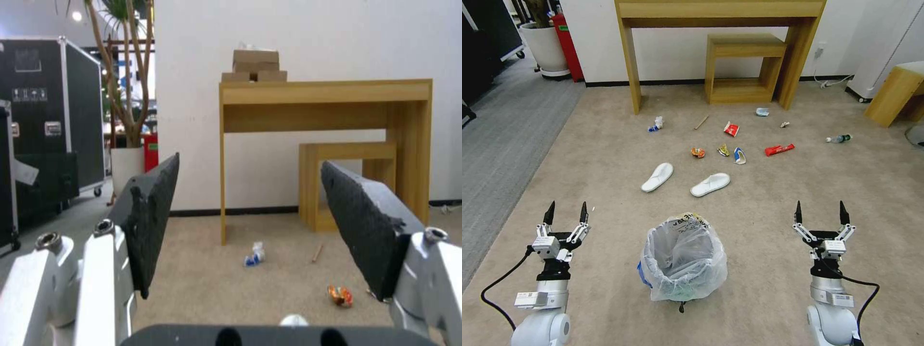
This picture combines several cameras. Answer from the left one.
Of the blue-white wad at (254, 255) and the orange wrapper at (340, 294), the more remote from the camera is the blue-white wad.
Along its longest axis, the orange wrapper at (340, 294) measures 9 centimetres.
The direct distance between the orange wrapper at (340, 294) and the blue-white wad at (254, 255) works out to 45 centimetres.
